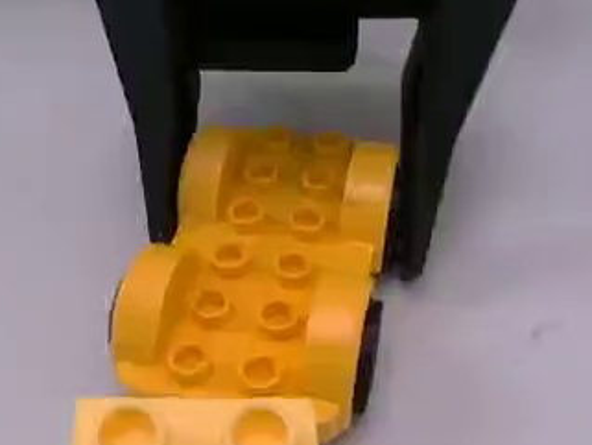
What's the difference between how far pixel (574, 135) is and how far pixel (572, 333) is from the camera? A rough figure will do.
6 centimetres behind.

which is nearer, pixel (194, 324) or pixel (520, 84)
That's pixel (194, 324).

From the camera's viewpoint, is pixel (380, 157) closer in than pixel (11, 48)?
yes

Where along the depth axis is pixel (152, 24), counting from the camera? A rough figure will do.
About 18 centimetres.

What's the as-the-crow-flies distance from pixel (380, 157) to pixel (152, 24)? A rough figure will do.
7 centimetres or so.

